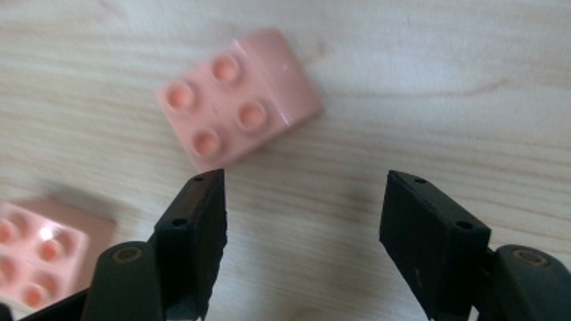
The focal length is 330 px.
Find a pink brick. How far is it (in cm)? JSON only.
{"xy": [244, 97], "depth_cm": 12.0}
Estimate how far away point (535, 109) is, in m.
0.115
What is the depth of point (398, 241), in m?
0.086
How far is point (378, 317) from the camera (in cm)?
12.2
